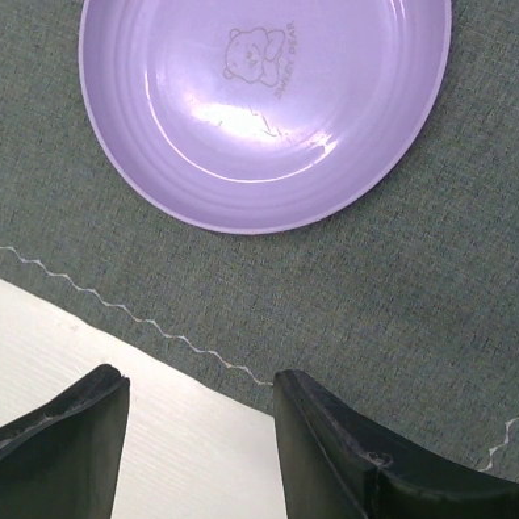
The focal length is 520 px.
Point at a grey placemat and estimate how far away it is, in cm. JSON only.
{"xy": [456, 302], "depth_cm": 29.2}
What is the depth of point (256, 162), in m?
0.303
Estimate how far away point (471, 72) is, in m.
0.273
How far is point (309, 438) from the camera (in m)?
0.099
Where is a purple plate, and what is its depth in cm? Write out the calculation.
Location: (252, 117)
Endpoints: (90, 116), (426, 116)
Apparent span = 426 - 90 = 336 px
True span ~ 18.4 cm
Distance = focal length * true span / apparent span = 520 * 18.4 / 336 = 28.5 cm
